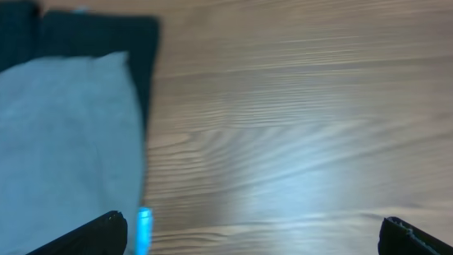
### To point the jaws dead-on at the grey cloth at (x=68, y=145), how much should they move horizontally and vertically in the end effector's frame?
21.1 cm left / 7.2 cm down.

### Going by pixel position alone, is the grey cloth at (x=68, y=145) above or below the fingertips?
Above.

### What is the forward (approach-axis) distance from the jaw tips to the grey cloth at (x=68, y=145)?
About 19.1 cm.

